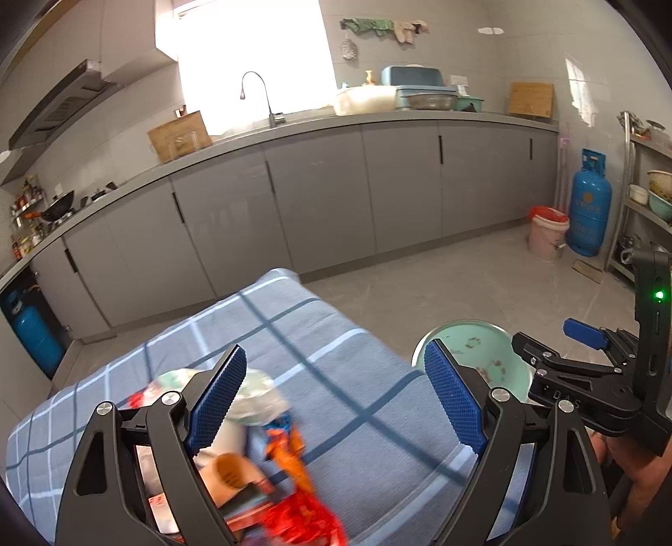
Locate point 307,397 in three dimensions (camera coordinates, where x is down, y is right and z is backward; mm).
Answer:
(136, -29, -267)

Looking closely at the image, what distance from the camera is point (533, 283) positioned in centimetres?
101.2

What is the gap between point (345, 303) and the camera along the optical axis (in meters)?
1.165

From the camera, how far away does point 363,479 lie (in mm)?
178

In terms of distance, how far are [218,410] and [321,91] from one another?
171.0 cm

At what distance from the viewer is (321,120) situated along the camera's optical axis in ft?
3.028

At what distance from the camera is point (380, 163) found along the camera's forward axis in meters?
1.084

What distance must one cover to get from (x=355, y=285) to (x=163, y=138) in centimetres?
138.4

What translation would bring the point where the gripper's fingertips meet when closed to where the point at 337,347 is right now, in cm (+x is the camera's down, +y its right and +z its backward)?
(5.7, 0.6, -19.3)

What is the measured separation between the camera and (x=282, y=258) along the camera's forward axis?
1.216m

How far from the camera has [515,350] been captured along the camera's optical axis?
16.8 centimetres

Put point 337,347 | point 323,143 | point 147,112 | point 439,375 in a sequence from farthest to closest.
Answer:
point 147,112, point 323,143, point 337,347, point 439,375

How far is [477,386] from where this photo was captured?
0.074 metres

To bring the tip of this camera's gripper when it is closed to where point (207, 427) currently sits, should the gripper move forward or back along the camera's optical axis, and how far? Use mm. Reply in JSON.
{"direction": "back", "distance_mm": 62}

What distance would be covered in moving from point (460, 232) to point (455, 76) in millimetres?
1253

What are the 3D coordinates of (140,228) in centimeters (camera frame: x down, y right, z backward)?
(-22.1, -89.5, -95.5)

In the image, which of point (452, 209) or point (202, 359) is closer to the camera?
point (202, 359)

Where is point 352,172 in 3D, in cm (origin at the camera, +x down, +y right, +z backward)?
(-45.3, 8.7, -108.1)

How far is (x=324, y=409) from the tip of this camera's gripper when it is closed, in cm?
16.1

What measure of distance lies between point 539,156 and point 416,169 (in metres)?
1.076

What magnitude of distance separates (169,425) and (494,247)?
1.642m

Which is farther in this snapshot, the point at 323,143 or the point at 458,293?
the point at 458,293

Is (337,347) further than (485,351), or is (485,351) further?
(485,351)

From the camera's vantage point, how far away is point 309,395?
26.9cm

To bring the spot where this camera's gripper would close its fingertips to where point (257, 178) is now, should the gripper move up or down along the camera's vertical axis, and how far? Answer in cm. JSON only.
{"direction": "up", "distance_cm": 44.0}

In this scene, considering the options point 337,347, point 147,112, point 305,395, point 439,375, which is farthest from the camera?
point 147,112

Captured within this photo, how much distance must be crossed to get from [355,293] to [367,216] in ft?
1.204
